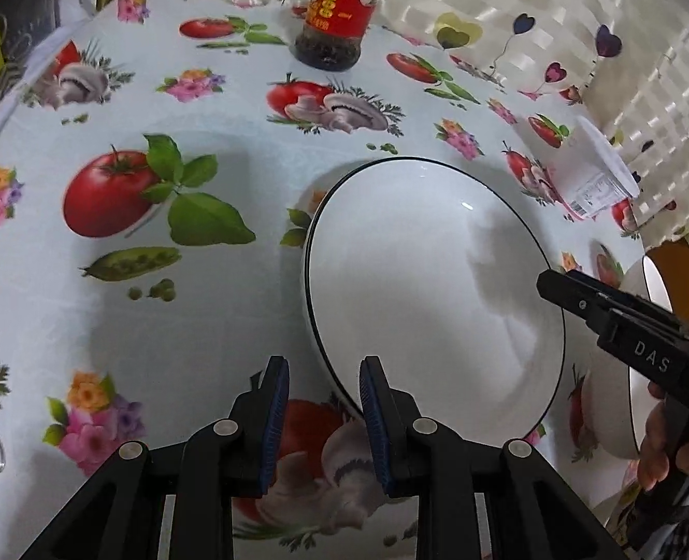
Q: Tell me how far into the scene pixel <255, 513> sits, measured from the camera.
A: 11.3 centimeters
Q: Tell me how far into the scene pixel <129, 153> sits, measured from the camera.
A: 16.3 centimeters
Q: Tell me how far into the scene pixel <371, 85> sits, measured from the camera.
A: 27.4 centimeters
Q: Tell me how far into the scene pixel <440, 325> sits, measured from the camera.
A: 17.8 centimeters
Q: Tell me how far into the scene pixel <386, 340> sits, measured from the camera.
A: 16.3 centimeters
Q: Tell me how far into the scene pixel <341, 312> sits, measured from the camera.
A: 15.9 centimeters
